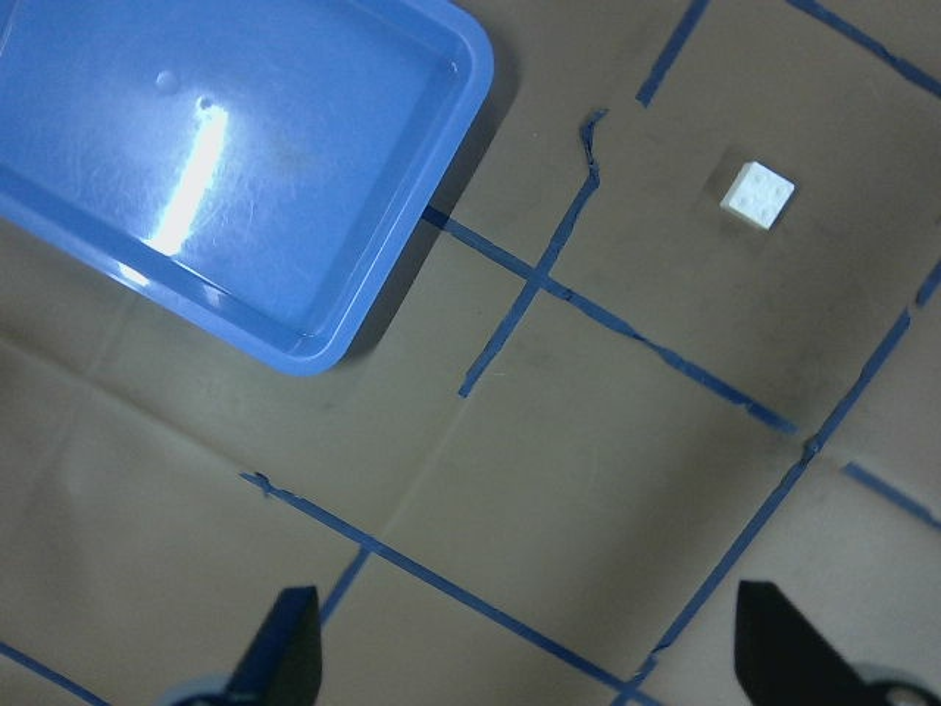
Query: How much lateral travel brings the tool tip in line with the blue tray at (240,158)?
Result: left 175 mm
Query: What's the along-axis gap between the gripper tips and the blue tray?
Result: 333 mm
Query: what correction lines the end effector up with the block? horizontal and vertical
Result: right 173 mm; up 130 mm
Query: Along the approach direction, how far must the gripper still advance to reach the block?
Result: 303 mm
